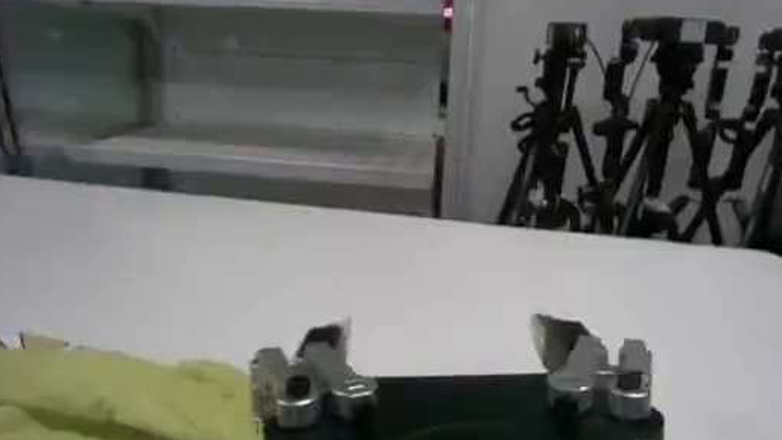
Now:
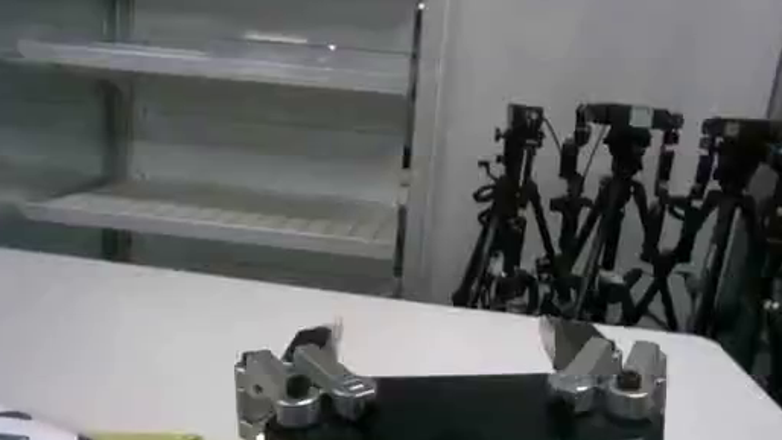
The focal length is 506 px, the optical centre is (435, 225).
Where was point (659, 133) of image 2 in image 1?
[712, 48]
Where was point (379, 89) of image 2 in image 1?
[412, 10]
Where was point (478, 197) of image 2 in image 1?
[516, 125]
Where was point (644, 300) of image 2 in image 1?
[689, 229]
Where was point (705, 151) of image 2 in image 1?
[762, 68]
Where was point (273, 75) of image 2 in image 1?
[301, 1]
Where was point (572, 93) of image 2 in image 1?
[616, 11]
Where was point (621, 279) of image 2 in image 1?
[666, 207]
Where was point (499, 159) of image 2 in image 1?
[539, 82]
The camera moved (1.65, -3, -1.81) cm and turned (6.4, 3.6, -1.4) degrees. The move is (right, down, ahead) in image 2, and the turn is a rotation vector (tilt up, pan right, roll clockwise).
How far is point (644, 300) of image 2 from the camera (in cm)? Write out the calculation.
Match in image 1: (689, 229)
Lens distortion: small
With the camera's turn undone = (689, 229) rotated by (-6.4, -3.6, 1.4) degrees = (651, 291)
Disparity in y = 291 − 300 = -9 px, too small to triangulate
Depth ≈ 134.4 cm
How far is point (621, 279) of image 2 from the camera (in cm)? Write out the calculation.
Match in image 1: (666, 207)
Lens distortion: small
With the camera's turn undone = (666, 207) rotated by (-6.4, -3.6, 1.4) degrees = (629, 268)
Disparity in y = 268 − 279 = -11 px
Pixels from centre = 268 − 225 = 43 px
Depth = (focal length × move down − pixels from centre × move ahead) / disparity = (506 × (-3) − 43 × (-1.81)) / (-11) = (-1518 − (-77.83)) / (-11) = -1440.17 / (-11) = 130.9 cm
